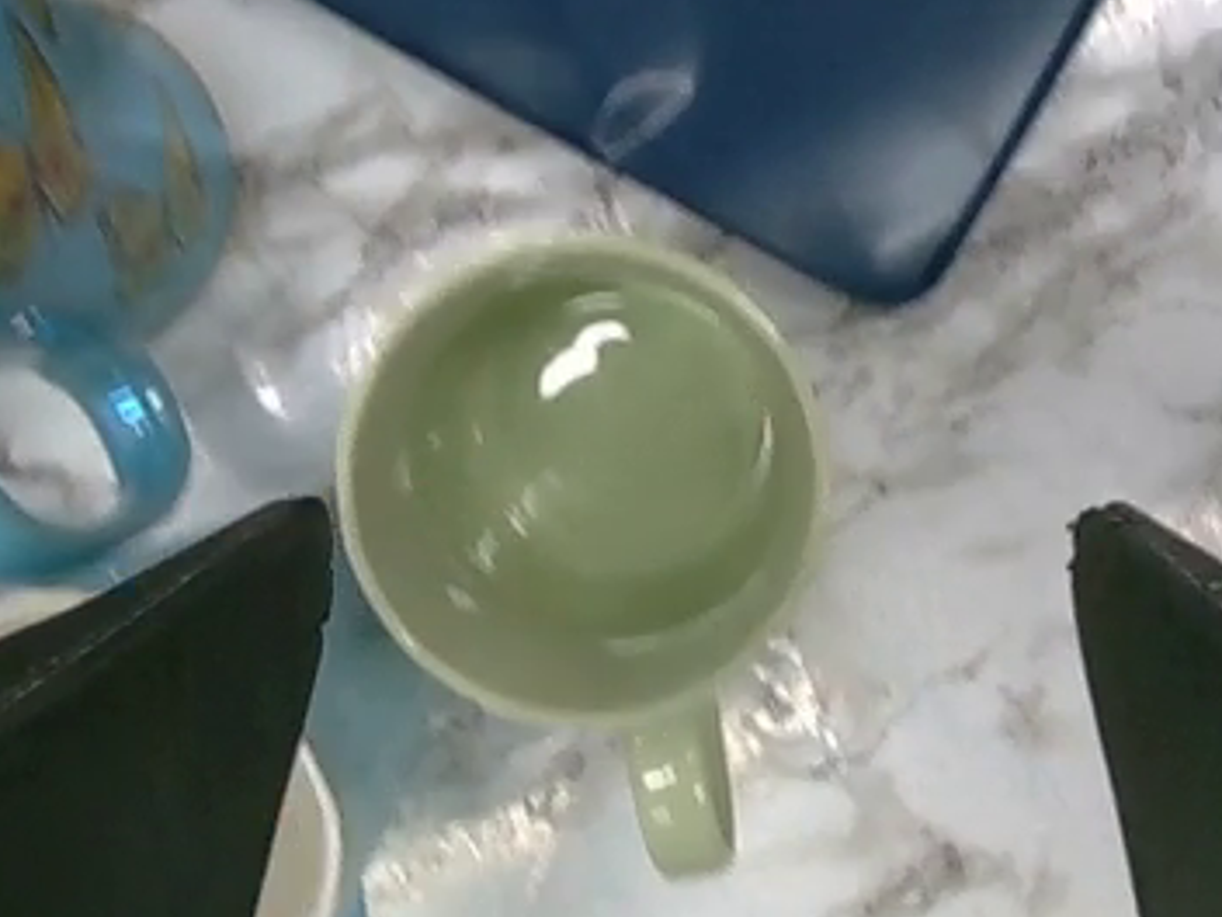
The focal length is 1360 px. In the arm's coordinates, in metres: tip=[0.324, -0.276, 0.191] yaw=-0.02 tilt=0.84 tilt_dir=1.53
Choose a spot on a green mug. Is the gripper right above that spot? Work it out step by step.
Green mug: at (581, 449)
Spot straight below the gripper: (711, 419)
Gap right in the picture ≈ -0.031 m
Gap up in the picture ≈ -0.008 m
Picture right, in the arm's axes = (cos(yaw), sin(yaw)) = (cos(-0.02), sin(-0.02)) = (1.000, -0.020)
Picture up, in the arm's axes = (-sin(yaw), cos(yaw)) = (0.020, 1.000)
Move = gap right × picture right + gap up × picture up = -0.031 × (1.000, -0.020) + (-0.008) × (0.020, 1.000) = (-0.031, -0.007) m
Goal = tip + move = (0.324, -0.276) + (-0.031, -0.007) = (0.293, -0.283) m
Length of the move = √((-0.031)² + (-0.007)²) = 0.032 m
Lined up (within 0.02 m)? 0.032 ≥ 0.02, so no
